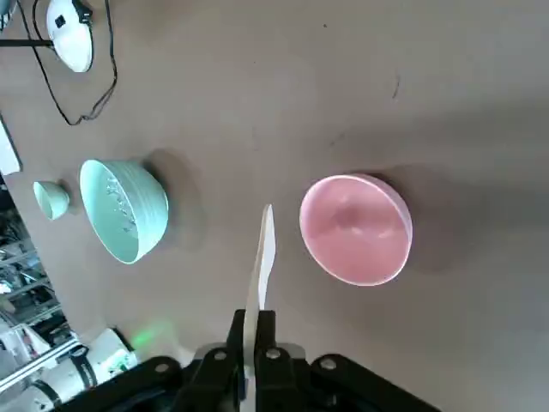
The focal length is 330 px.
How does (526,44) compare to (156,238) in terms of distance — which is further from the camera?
(156,238)

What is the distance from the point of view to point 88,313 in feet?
4.278

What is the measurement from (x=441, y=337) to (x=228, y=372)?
353mm

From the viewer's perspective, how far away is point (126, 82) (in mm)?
598

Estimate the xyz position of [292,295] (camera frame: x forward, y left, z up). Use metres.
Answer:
(0.506, -0.026, -0.134)

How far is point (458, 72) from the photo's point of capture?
0.280m

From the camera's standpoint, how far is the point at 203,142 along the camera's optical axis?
0.517 metres

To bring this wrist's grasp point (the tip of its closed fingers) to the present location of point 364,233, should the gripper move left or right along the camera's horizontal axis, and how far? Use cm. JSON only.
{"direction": "right", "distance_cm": 10.7}

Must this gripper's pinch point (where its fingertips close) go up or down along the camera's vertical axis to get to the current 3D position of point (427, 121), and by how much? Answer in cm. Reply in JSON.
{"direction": "up", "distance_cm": 13.5}

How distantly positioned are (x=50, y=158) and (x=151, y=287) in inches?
20.53

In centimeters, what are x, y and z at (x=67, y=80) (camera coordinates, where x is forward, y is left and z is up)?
(74.0, 46.8, 28.6)

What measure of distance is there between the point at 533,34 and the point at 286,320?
45.8 cm

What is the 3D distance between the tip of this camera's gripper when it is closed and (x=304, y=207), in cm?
21.6

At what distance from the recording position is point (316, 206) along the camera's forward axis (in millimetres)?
368

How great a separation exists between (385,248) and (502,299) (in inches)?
4.60

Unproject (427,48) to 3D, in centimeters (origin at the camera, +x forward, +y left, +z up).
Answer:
(28.8, -13.3, 13.9)

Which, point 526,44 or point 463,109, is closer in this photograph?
point 526,44

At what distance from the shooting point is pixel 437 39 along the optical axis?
0.923 ft

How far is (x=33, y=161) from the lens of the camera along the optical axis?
3.586 ft

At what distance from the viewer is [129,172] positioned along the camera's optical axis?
0.556 m

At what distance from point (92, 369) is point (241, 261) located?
800 millimetres

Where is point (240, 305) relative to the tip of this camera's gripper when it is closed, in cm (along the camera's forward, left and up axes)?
(44.9, 5.5, -12.5)

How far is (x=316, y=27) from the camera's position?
0.344 meters

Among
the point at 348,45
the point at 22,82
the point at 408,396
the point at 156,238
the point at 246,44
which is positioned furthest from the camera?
the point at 22,82

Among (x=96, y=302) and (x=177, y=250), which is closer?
(x=177, y=250)

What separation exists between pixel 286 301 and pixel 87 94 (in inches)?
23.59

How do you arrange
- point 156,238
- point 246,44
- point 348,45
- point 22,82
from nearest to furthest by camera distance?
point 348,45
point 246,44
point 156,238
point 22,82
